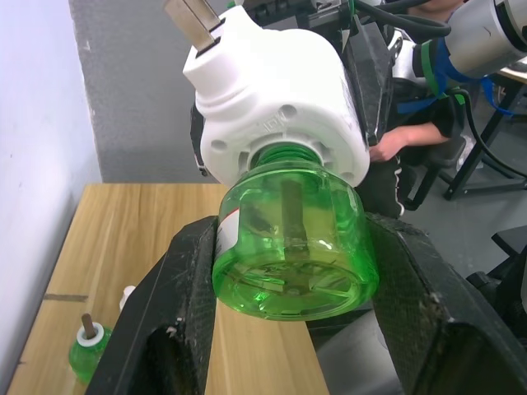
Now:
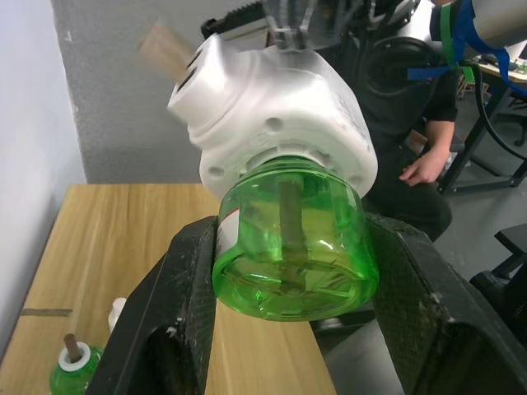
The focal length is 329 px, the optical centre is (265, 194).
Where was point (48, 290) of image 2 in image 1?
[67, 279]
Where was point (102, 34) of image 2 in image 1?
[118, 44]
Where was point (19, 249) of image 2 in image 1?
[42, 241]
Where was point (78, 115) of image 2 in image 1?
[95, 118]
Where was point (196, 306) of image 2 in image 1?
on the gripper
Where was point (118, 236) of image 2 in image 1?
[129, 231]
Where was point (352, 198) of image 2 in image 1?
on the gripper
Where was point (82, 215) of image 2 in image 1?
[98, 211]
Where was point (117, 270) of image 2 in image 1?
[128, 262]
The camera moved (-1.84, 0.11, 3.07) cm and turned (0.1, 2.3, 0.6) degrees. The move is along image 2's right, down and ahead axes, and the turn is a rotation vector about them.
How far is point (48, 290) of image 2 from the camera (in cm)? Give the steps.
Same point in image 1: (67, 279)
Lens distortion: small
Corrected for the turn = (67, 279) rotated by (-0.1, -2.3, -0.6) degrees = (49, 284)
Parallax in y = 284 - 290 = -6 px, too small to triangulate
Depth ≈ 34.4 cm
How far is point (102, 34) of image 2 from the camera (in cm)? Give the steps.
Same point in image 1: (118, 44)
Lens distortion: small
Corrected for the turn = (118, 44) rotated by (-0.1, -2.3, -0.6) degrees = (100, 43)
Parallax in y = 43 - 34 = 9 px, too small to triangulate
Depth ≈ 57.3 cm
